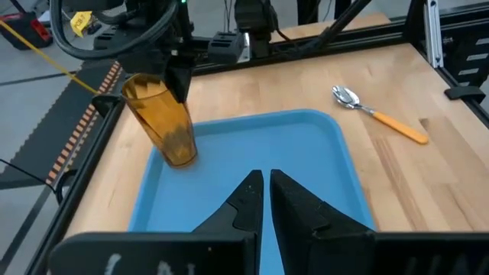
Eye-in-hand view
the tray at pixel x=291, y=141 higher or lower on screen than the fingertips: Higher
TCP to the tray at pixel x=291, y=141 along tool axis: 13.6 in
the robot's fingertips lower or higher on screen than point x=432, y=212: Higher
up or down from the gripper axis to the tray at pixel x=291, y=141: Down
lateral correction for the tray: Right
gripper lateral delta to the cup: 5.6 in to the left
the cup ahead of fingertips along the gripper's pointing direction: 10.9 in
